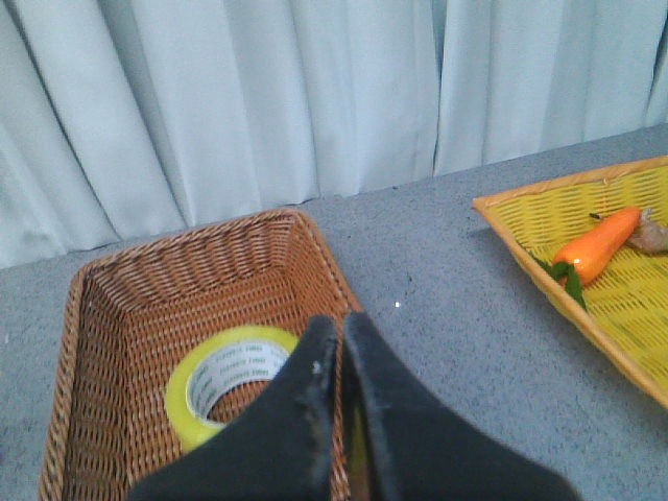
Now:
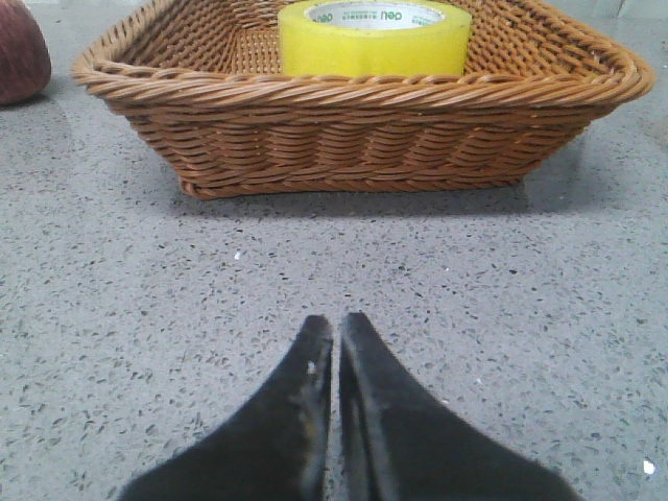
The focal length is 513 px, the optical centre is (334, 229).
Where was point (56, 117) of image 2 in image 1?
out of view
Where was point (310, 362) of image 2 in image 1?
on the gripper
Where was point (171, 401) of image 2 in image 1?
out of view
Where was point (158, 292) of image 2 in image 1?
out of view
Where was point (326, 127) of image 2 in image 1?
out of view
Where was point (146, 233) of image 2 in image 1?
out of view
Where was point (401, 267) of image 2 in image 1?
out of view
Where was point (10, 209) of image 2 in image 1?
out of view
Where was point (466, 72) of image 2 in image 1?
hidden
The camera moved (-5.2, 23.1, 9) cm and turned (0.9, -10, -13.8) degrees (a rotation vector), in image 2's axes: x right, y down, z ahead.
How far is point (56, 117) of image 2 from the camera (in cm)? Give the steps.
Match in image 1: out of view, so can't triangulate
Depth ≈ 32.9 cm
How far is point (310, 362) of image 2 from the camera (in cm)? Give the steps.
Match in image 1: it moves with the camera, so can't triangulate
Depth ≈ 8.6 cm
